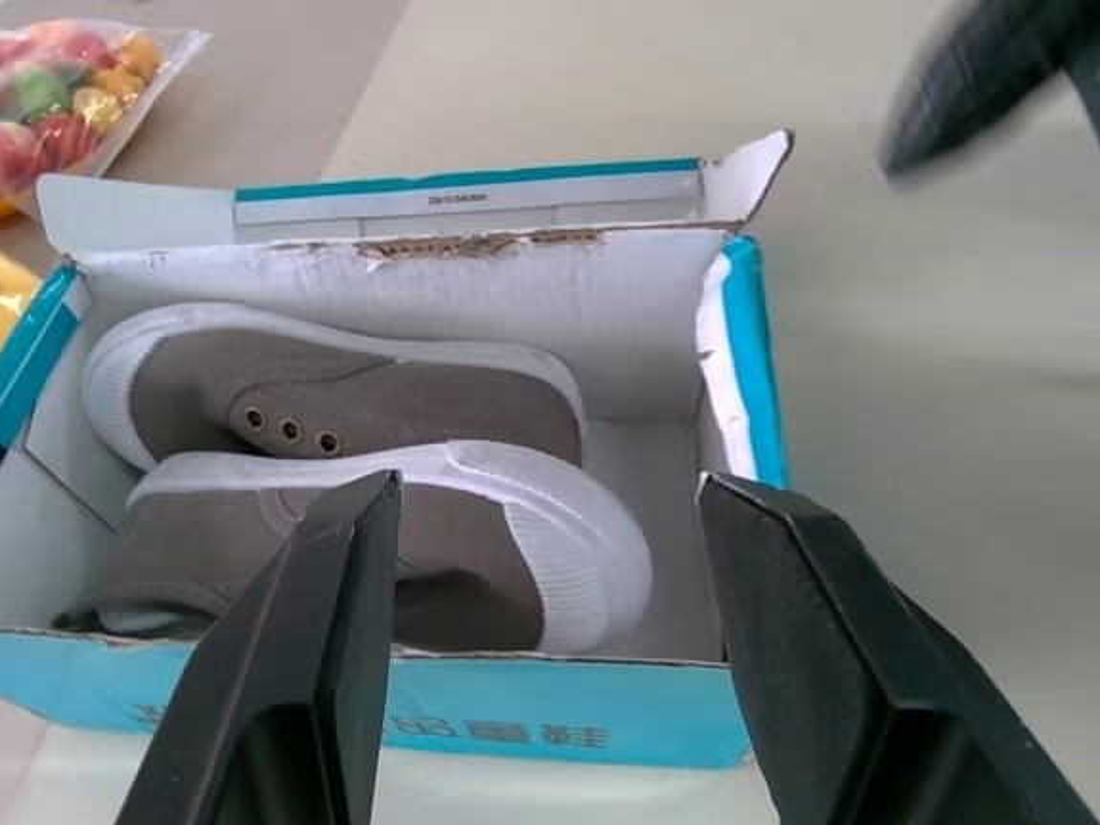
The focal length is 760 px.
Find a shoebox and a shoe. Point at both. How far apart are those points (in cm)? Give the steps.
Shoebox: pixel (618, 268), depth ~ 21.1 cm
Shoe: pixel (228, 378), depth ~ 21.8 cm
Offset in the image plane ~ 11.6 cm
Depth offset = 21.8 - 21.1 = 0.7 cm
Distance = sqrt(offset in the image plane**2 + depth offset**2) = sqrt(11.6**2 + 0.7**2) = 11.6 cm
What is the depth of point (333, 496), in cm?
9.0
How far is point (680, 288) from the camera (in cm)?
21.4
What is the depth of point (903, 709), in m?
0.06
